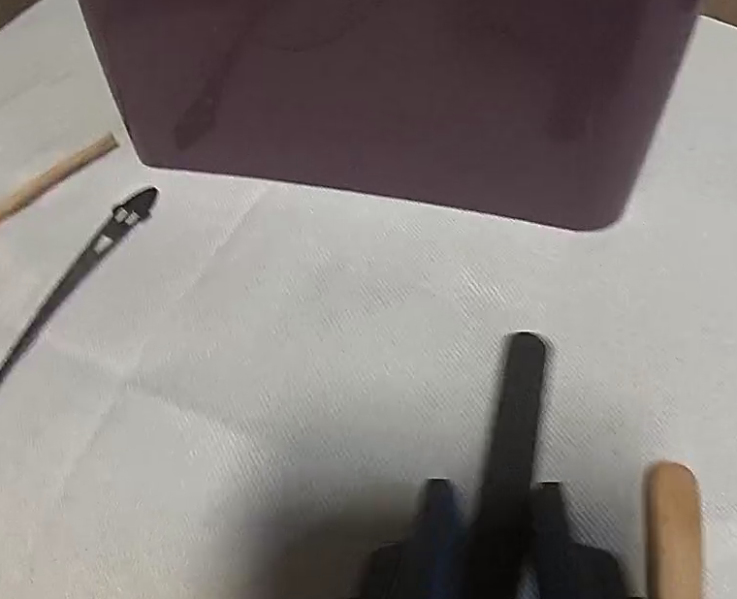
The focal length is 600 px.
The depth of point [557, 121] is 0.14 m.
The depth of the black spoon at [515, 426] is 0.13 m.
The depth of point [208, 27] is 0.15 m.
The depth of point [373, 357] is 0.15 m.
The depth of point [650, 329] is 0.15 m.
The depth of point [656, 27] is 0.11 m.
